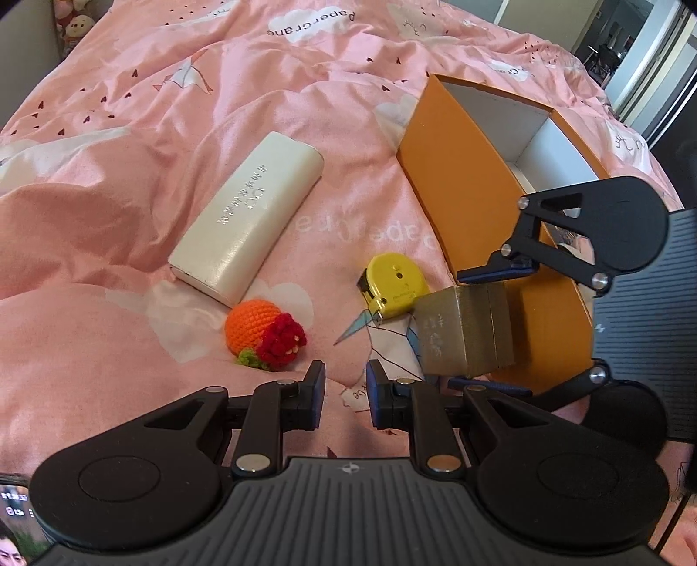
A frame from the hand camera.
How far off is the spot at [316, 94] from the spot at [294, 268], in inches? 8.7 inches
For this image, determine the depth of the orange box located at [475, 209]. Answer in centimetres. 24.7 centimetres
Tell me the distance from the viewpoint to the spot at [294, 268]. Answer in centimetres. 24.3 centimetres
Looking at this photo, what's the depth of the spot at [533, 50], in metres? 0.781 metres
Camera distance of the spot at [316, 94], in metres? 0.319 metres
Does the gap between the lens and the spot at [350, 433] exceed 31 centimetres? no
